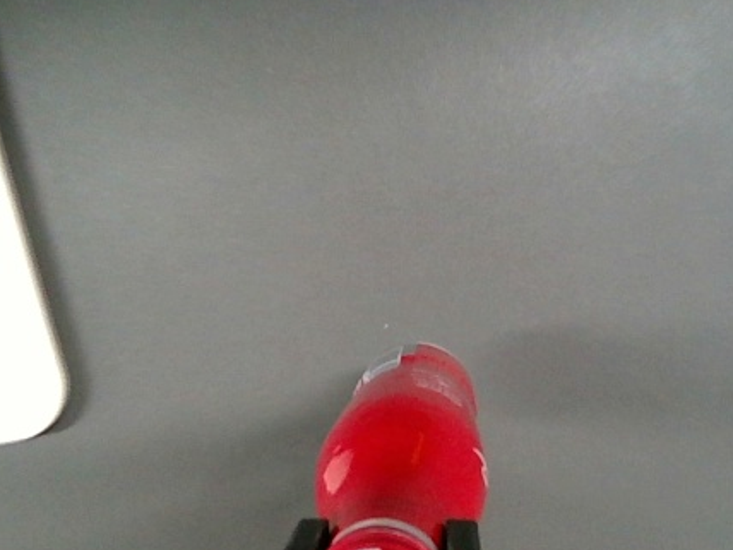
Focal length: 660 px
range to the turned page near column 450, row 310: not found
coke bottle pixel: column 398, row 451
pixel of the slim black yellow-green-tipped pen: not in this picture
